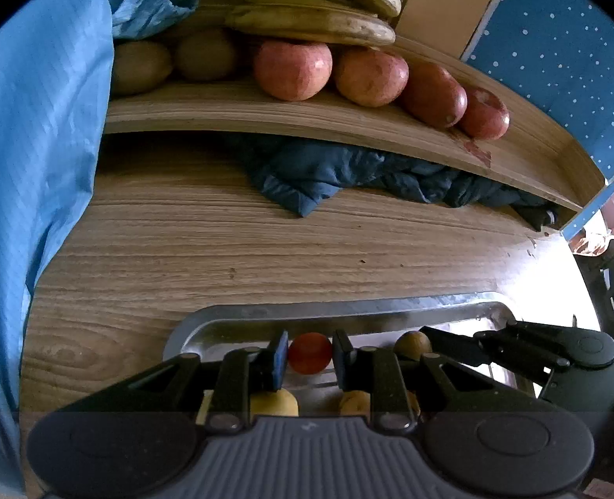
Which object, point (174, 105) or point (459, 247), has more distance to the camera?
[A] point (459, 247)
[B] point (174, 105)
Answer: [A]
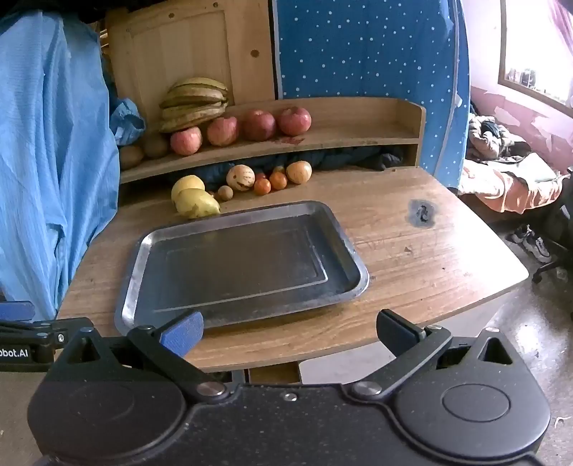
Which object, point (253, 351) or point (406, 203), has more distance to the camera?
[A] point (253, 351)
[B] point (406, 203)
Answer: [B]
